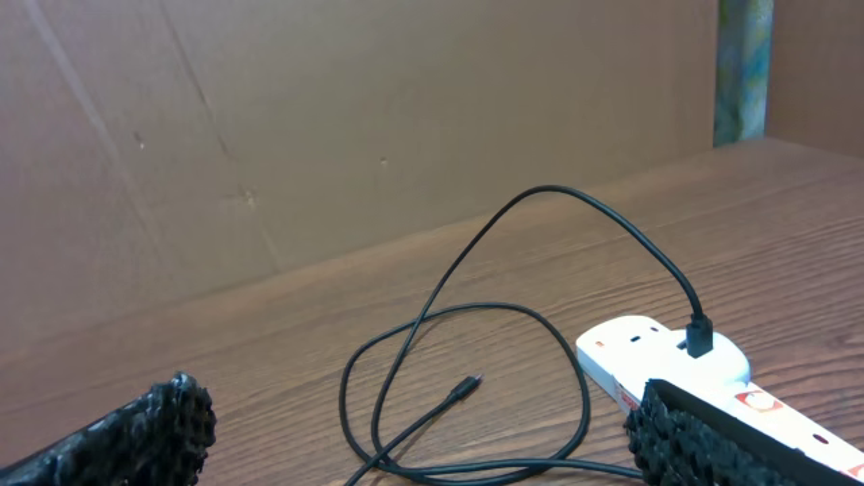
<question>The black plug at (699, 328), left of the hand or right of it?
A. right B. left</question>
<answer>A</answer>
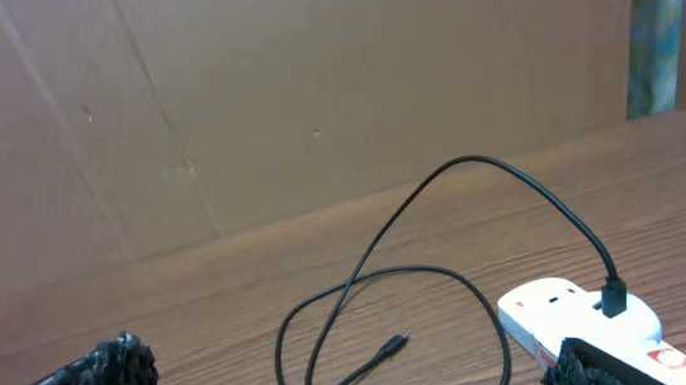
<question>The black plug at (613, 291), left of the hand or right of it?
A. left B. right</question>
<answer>B</answer>
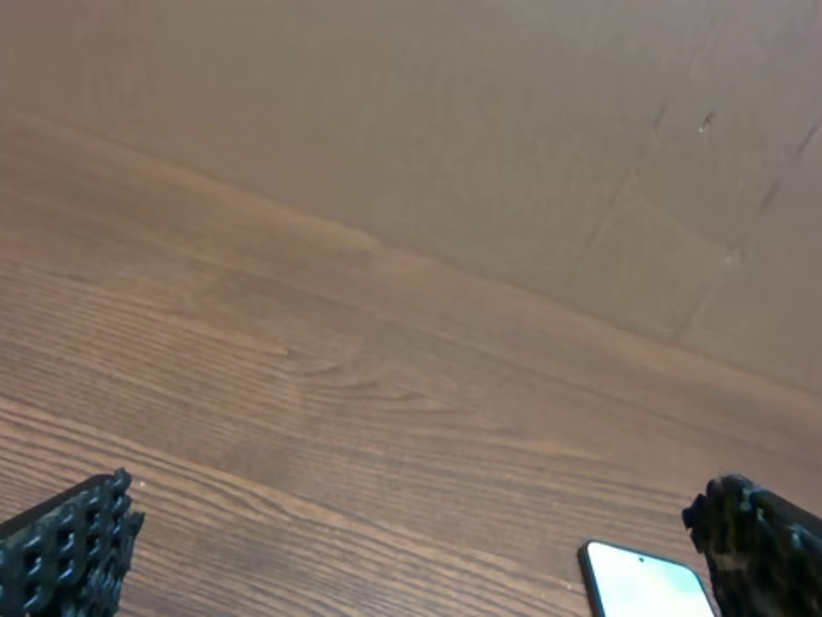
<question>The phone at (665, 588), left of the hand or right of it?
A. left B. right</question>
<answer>B</answer>
